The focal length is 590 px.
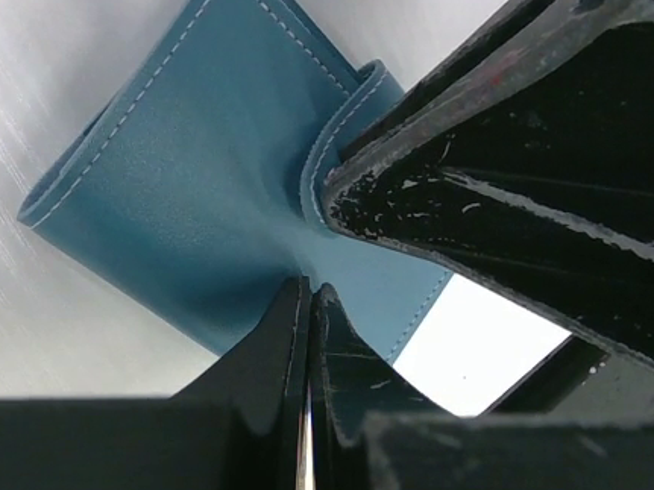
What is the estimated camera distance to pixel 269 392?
0.081 m

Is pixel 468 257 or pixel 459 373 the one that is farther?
pixel 459 373

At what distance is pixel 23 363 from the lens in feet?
0.440

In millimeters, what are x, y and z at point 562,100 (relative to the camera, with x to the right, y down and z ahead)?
(35, -22, 89)

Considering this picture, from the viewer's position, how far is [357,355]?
9.7cm

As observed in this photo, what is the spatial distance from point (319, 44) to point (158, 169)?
4.8 centimetres

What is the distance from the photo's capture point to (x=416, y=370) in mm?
198

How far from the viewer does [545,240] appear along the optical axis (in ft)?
0.358

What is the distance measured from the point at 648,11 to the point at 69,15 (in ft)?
0.356

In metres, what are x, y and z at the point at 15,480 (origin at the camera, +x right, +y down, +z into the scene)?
(-0.017, 0.013, 0.031)

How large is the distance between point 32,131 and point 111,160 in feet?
0.066

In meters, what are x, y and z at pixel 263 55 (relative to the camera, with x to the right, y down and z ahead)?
(-0.014, -0.042, 0.130)

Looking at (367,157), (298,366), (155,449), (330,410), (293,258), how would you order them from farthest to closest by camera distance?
1. (293,258)
2. (367,157)
3. (298,366)
4. (330,410)
5. (155,449)

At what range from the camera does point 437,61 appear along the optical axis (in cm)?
17.1

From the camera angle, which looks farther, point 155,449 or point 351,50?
point 351,50

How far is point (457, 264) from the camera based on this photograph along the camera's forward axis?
121mm

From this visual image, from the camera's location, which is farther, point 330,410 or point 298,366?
point 298,366

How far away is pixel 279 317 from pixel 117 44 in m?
0.070

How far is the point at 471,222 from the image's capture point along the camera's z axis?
0.377ft

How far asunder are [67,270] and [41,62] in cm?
4.6

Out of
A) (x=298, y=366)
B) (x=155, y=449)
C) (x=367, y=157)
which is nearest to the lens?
(x=155, y=449)

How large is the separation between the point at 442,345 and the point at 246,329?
0.263 feet

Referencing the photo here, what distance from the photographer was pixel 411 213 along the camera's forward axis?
4.77 inches
